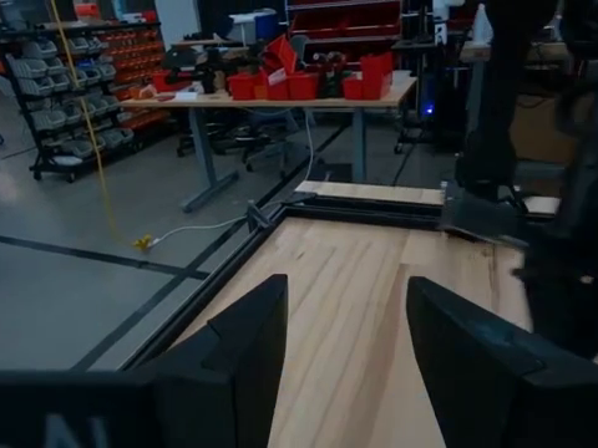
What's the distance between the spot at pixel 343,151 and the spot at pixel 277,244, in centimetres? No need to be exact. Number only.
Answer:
360
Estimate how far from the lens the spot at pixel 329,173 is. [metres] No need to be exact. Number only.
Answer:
3.69
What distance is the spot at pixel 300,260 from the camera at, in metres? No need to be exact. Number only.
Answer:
0.70
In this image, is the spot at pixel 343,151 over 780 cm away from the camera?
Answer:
no
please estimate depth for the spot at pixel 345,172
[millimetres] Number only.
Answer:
3682
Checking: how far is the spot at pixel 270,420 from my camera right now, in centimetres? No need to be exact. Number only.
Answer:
9
